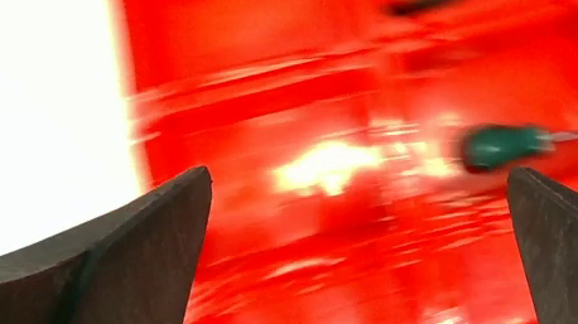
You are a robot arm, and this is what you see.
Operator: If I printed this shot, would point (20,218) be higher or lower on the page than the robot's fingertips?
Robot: Lower
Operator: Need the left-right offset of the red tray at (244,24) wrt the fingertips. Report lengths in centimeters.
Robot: 8.6 centimeters to the left
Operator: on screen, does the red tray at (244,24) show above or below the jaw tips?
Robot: Above
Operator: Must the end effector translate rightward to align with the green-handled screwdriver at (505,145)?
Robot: Yes
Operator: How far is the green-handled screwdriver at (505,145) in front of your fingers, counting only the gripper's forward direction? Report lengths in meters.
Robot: Approximately 0.113 meters
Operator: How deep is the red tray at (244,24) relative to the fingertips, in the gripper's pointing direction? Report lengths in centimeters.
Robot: Approximately 21.2 centimeters
